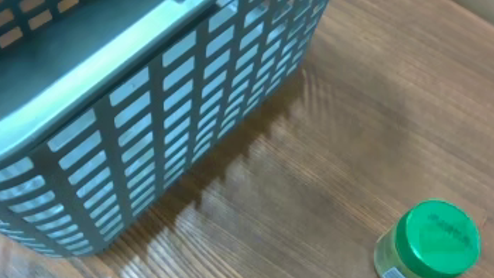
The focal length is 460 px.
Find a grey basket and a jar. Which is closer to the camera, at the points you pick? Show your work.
Grey basket: at (52, 40), depth: about 51.0 cm
Jar: at (428, 249), depth: about 37.5 cm
Comparison: 37.5 < 51.0
Answer: jar
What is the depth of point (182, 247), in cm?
43.5
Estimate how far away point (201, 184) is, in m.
0.470
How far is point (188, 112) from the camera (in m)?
0.323
